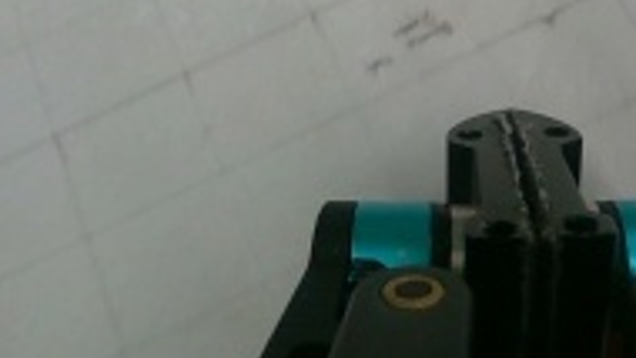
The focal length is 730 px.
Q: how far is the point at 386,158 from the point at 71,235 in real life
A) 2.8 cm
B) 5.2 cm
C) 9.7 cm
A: B
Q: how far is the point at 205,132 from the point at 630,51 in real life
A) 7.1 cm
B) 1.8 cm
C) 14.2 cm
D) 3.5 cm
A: A
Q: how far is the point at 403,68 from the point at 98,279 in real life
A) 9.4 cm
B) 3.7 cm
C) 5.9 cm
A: C
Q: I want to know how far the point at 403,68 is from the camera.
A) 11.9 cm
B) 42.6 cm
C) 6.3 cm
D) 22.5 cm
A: A
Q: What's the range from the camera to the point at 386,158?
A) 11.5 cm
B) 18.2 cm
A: A
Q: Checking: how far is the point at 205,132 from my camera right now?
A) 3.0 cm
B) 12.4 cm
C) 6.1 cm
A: B
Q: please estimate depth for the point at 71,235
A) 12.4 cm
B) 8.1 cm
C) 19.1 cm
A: A
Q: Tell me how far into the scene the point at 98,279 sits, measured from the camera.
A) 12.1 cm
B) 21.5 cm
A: A
